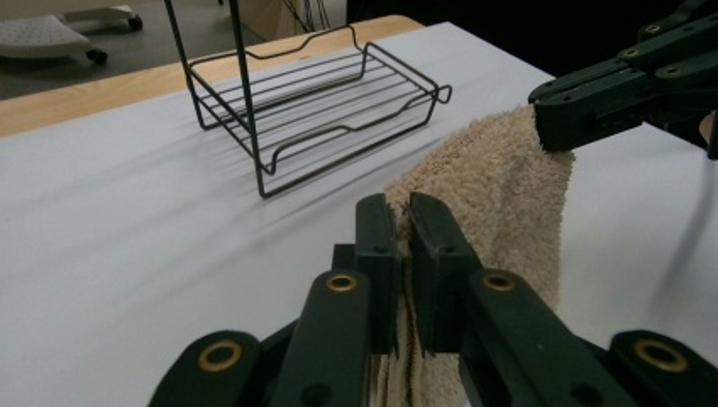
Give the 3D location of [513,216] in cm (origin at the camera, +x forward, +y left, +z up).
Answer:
(12.9, -5.4, -0.4)

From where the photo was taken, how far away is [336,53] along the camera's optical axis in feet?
1.553

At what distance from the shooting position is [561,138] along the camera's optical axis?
14.6cm

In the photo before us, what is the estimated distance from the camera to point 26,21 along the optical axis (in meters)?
1.416

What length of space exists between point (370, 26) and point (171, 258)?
0.494 m

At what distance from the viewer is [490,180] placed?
11.9cm

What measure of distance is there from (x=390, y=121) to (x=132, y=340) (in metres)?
0.289

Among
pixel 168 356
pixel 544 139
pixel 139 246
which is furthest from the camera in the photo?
pixel 139 246

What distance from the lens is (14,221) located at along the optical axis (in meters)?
0.250

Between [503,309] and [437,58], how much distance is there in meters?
0.499

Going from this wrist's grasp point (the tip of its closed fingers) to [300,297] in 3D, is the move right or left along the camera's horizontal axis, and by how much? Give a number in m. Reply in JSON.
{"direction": "left", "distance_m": 0.048}

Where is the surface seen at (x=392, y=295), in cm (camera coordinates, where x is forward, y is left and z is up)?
(8.1, -0.7, -2.0)

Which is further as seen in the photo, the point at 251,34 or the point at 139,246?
the point at 251,34

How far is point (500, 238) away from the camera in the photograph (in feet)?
0.406

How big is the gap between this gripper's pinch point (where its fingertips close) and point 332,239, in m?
0.161

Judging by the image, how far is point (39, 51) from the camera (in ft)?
4.450

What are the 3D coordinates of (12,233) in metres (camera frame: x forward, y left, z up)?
(0.244, 0.232, -0.020)

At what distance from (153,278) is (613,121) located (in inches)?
10.35

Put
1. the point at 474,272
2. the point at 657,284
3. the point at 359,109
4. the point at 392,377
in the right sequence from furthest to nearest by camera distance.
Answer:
the point at 359,109, the point at 657,284, the point at 392,377, the point at 474,272

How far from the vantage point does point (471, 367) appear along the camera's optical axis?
68 mm

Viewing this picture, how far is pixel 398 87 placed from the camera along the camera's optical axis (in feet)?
1.423

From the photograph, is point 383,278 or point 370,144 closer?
point 383,278

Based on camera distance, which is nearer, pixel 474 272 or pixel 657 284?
pixel 474 272

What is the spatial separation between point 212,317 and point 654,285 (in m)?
0.316

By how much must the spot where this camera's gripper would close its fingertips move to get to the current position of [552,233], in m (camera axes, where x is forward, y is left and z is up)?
(0.028, -0.065, -0.004)

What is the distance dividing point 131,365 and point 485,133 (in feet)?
0.703

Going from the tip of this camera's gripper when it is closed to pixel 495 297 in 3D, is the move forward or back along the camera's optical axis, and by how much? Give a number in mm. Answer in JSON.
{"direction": "back", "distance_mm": 50}
